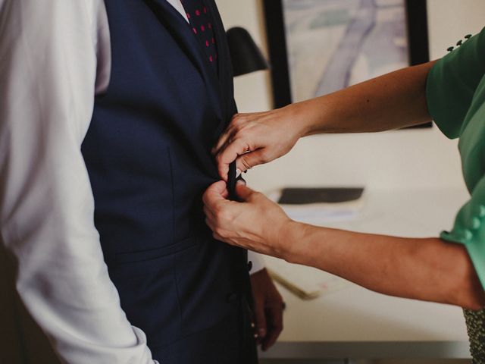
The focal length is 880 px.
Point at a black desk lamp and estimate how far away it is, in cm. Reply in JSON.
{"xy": [244, 52], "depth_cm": 208.1}
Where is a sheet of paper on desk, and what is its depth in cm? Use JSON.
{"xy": [320, 209], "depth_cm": 220.8}
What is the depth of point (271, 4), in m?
2.292
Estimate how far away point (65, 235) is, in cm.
118.8
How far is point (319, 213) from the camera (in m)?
2.191
